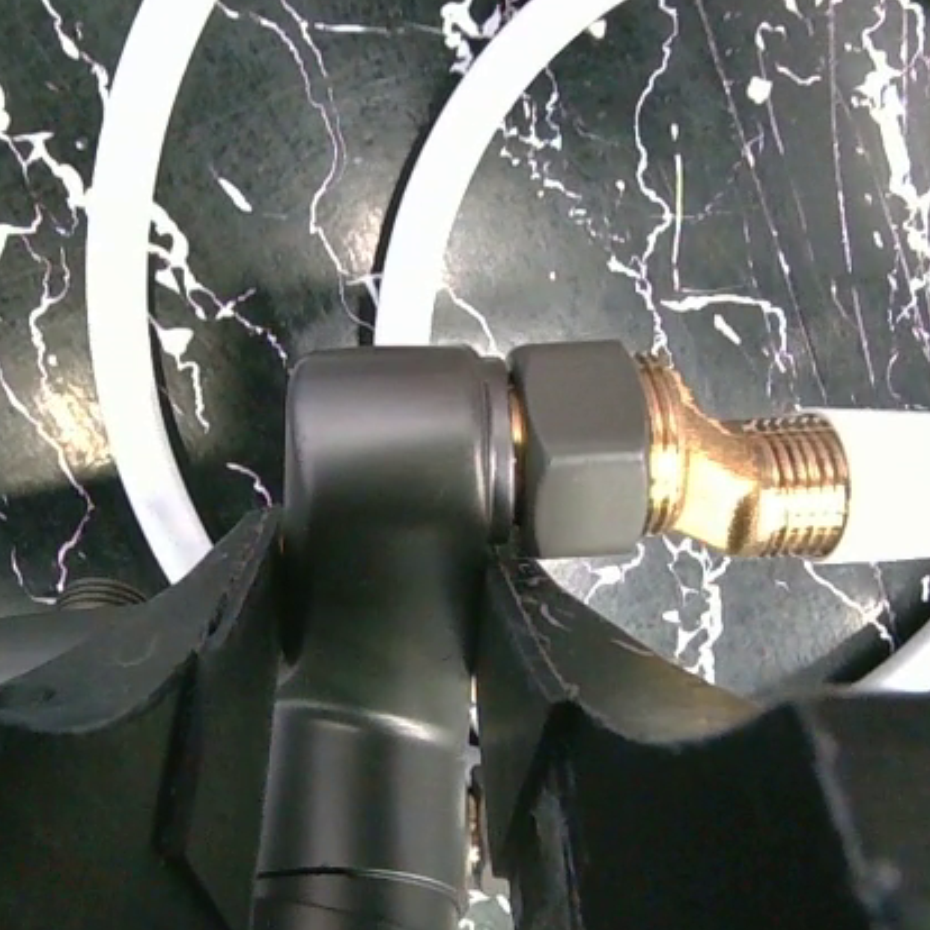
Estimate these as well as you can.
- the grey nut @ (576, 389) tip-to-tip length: 0.026 metres
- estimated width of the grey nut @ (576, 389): 0.014 metres
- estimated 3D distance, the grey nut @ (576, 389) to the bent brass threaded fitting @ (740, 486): 0.026 metres
